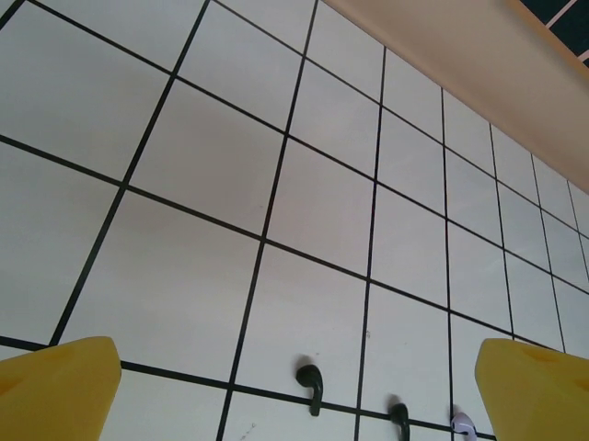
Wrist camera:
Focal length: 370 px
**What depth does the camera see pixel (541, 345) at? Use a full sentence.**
Pixel (541, 345) sits 40.2cm from the camera.

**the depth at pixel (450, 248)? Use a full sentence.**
The camera is separated from pixel (450, 248) by 37.5cm.

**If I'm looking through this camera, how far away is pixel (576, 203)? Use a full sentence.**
In this image, the depth of pixel (576, 203) is roughly 58.1cm.

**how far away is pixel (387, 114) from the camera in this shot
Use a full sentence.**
The image puts pixel (387, 114) at a depth of 39.6cm.

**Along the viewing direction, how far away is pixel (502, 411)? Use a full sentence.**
The camera is separated from pixel (502, 411) by 8.1cm.

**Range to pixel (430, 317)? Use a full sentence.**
From the look of it, pixel (430, 317) is 32.7cm from the camera.

